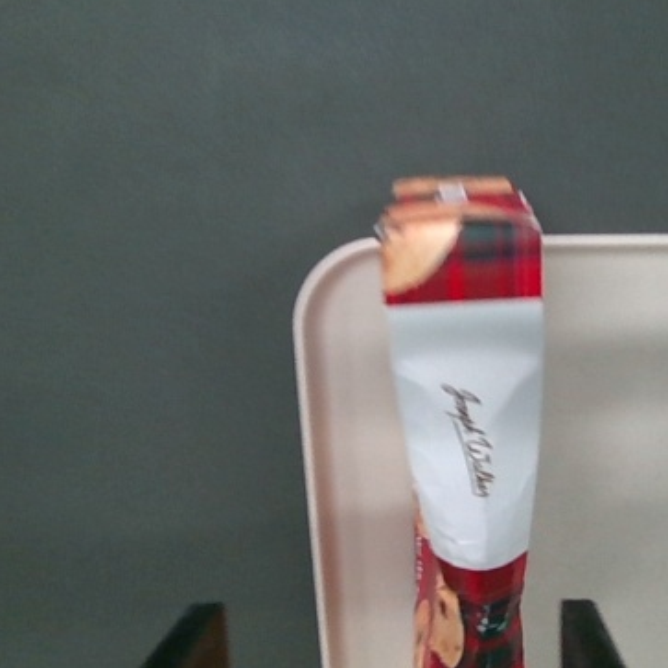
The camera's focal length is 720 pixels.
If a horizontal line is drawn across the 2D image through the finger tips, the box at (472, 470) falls above it.
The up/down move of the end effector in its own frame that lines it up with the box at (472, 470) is 2.8 cm up.
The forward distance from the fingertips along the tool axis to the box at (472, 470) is 2.1 cm.
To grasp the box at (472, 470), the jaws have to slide right.
